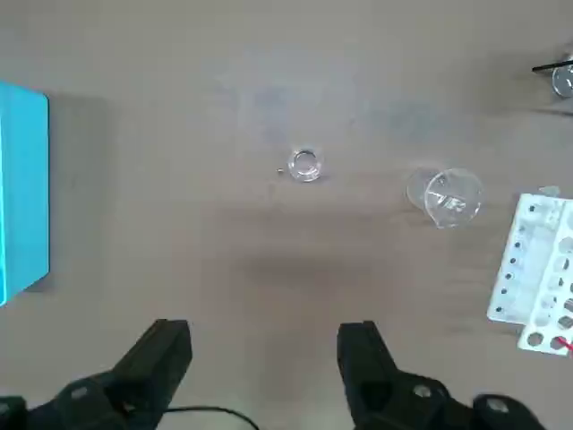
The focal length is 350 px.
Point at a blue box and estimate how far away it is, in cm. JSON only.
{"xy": [24, 210], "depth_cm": 52.2}
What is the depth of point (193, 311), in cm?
60.9
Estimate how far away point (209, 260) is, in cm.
58.8
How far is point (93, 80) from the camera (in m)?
0.533
